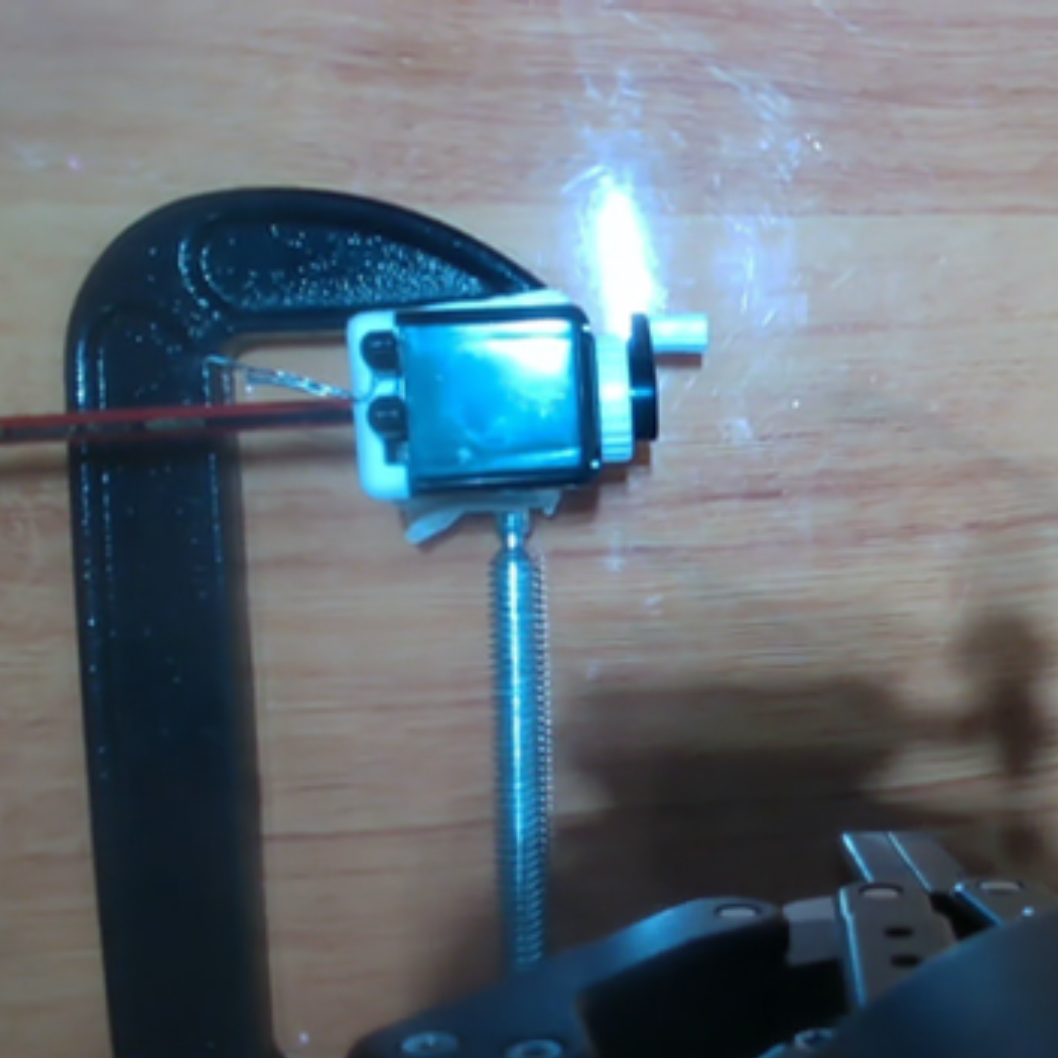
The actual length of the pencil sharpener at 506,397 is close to 0.077 meters.
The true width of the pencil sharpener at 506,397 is 0.049 meters.
